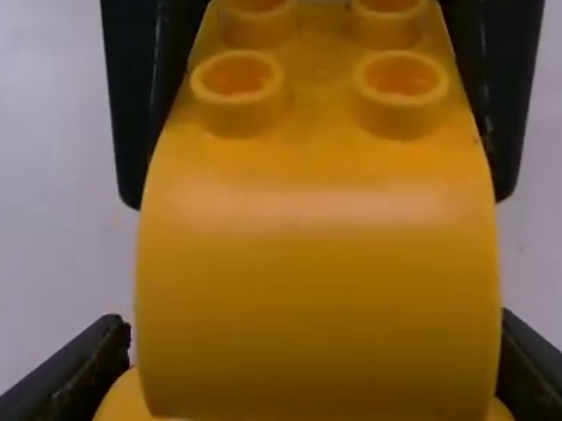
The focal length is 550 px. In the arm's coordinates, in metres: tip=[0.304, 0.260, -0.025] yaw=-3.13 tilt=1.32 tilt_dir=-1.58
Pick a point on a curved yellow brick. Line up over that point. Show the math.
Curved yellow brick: pixel (314, 278)
Going straight down, the gripper lands at: (305, 344)
Gap right in the image ~ -0.001 m
Gap up in the image ~ -0.021 m, ignoring height (the point only appears above the landing spot because of the viewpoint)
Image right, in the arm's axes = (cos(yaw), sin(yaw)) = (cos(-3.13), sin(-3.13)) = (-1.000, -0.012)
Image up, in the arm's axes = (-sin(yaw), cos(yaw)) = (0.012, -1.000)
Move = gap right * image right + gap up * image up = -0.001 * (-1.000, -0.012) + (-0.021) * (0.012, -1.000) = (0.001, 0.021) m
Target = tip + move = (0.304, 0.260) + (0.001, 0.021) = (0.305, 0.281) m
Length of the move = sqrt(0.001**2 + 0.021**2) = 0.021 m
Lined up to begin with (within 0.02 m)? 0.021 >= 0.02, so no
